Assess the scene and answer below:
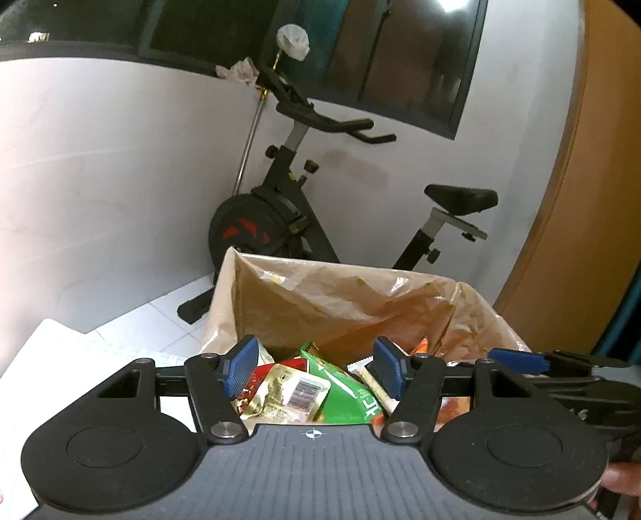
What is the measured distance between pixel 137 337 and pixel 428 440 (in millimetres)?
1199

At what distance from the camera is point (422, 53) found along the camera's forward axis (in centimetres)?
99.0

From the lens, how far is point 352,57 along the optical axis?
1.169 m

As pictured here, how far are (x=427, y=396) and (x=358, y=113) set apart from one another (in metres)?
1.242

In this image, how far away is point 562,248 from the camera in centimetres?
47.4

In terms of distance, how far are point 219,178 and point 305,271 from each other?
3.714ft

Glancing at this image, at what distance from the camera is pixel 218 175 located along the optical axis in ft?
4.025

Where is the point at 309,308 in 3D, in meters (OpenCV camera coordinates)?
(-0.009, 0.040, 0.288)

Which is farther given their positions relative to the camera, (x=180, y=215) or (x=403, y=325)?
(x=180, y=215)

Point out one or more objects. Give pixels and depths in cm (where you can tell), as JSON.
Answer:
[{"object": "gold pack", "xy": [288, 394]}, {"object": "clear plastic bag", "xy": [344, 296]}, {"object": "green pack", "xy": [344, 392]}, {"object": "orange-brown door", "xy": [581, 200]}, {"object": "exercise bike", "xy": [304, 216], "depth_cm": 105.0}]

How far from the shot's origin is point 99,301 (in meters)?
0.882

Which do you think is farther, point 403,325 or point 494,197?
point 494,197

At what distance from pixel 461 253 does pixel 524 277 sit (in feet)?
1.867

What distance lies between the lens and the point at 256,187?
107.9cm

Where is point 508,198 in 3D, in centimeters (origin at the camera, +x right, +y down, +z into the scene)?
(72.2, -26.4, 94.5)

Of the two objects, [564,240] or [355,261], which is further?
[355,261]

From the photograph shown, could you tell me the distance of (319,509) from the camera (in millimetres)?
38

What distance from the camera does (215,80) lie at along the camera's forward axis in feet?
3.139
